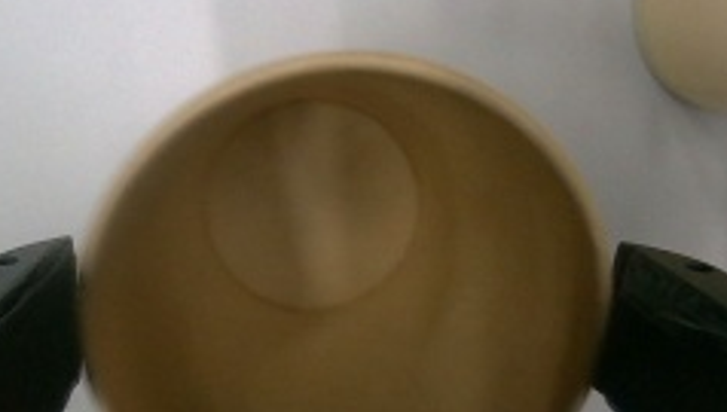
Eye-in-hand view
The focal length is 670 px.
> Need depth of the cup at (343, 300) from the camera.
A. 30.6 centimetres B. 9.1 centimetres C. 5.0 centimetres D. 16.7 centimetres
D
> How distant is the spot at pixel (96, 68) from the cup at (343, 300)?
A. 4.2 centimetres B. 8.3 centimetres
B
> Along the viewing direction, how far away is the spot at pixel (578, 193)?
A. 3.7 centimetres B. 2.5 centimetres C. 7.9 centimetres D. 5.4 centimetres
C
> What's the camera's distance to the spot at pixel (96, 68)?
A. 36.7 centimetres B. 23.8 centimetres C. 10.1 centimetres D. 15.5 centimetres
D
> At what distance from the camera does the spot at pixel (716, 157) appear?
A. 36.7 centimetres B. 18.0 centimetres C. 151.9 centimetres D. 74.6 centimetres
B
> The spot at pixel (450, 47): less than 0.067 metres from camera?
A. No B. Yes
A
